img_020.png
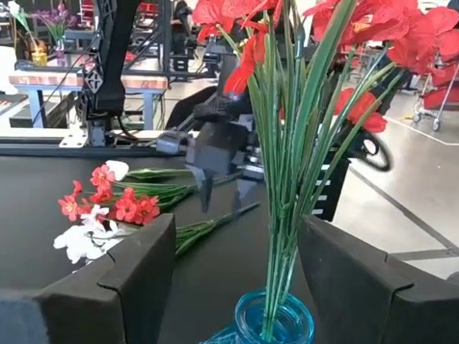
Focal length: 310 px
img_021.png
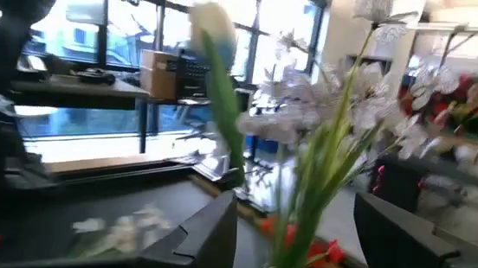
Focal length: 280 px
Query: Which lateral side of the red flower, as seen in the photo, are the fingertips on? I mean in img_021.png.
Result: Left
